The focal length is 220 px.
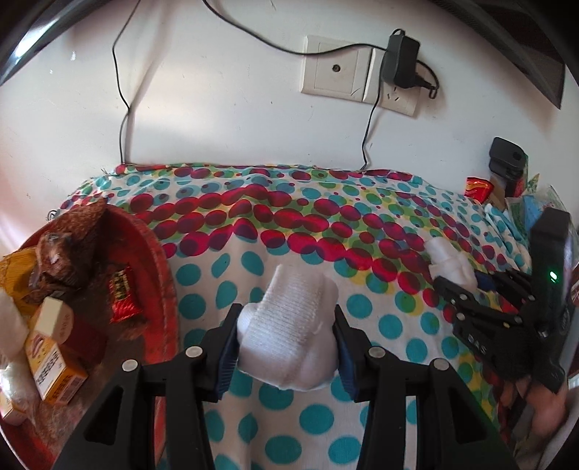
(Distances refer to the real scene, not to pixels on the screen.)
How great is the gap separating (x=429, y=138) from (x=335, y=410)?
0.39 meters

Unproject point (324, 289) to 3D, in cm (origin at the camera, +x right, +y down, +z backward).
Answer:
(1.6, 2.5, -9.9)

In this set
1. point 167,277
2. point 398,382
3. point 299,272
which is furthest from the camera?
point 167,277

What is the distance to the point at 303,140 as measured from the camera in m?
0.31

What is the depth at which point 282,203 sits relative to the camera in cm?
26.9

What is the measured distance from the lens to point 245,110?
0.27 m

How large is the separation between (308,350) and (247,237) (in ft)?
0.47

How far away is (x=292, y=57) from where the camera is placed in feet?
0.71

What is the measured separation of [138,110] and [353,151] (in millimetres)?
341

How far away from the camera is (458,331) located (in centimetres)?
13.2

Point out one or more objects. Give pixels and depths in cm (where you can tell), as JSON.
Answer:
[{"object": "rolled white sock", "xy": [289, 325], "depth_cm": 8.4}, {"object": "red snack packet", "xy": [121, 292], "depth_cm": 14.4}, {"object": "brown toy", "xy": [67, 252]}, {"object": "red basket", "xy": [163, 260], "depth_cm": 15.3}]

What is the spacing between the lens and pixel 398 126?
0.29 m

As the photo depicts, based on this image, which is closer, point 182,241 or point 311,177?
point 182,241

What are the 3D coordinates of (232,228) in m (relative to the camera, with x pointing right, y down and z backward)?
(-0.056, -0.006, -0.216)

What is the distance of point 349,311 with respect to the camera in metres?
0.18

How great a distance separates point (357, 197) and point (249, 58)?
0.24 m

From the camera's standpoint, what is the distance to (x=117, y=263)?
18.3cm

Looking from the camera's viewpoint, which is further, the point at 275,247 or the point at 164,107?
the point at 164,107
